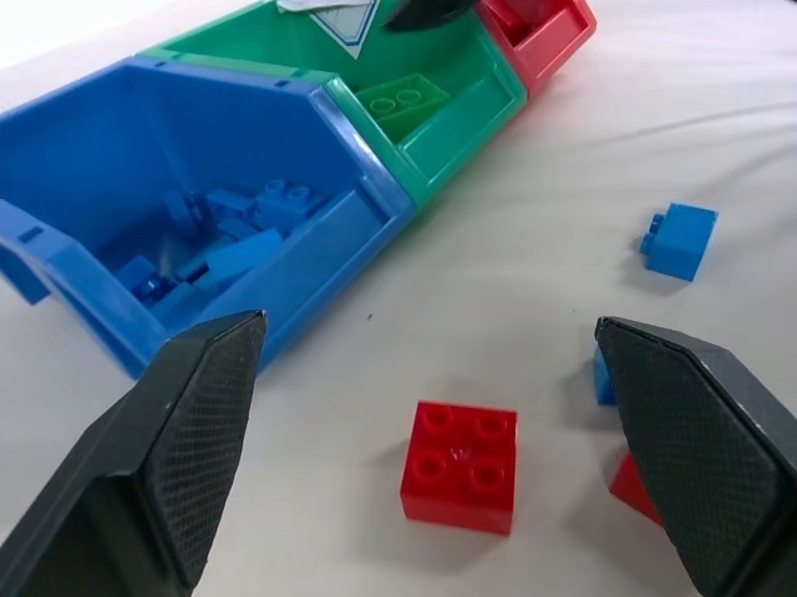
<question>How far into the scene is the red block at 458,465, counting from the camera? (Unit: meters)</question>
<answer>0.140 m</answer>
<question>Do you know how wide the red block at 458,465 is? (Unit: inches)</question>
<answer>1.2 in</answer>
